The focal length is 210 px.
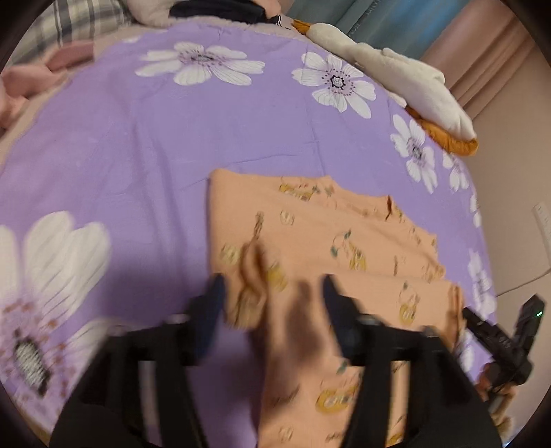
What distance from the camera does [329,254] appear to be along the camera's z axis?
0.186 metres

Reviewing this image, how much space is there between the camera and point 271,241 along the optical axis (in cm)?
15.5

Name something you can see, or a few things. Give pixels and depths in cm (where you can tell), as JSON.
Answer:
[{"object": "purple flowered bedspread", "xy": [165, 131], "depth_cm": 18.4}, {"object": "plaid pillow", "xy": [82, 17]}, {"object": "small peach garment", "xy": [330, 241], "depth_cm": 19.2}]

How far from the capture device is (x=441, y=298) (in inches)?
8.90

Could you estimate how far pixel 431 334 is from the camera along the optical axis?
62 mm

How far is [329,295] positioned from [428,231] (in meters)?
0.348

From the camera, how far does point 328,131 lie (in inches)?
12.78

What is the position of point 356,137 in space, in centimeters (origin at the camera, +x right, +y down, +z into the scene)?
(15.4, -16.8, 36.2)

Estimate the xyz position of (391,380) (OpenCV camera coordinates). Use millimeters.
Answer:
(36, 48, 45)

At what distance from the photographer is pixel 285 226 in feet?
0.559

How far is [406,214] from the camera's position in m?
0.312

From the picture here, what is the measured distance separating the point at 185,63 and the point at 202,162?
0.257 m

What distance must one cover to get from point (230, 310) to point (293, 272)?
56 millimetres

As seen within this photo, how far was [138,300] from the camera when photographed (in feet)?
0.366

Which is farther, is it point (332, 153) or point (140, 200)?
point (332, 153)

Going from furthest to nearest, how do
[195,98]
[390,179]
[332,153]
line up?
[390,179], [332,153], [195,98]

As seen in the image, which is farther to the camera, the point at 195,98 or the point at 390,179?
the point at 390,179

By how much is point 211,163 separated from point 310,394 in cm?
21.8
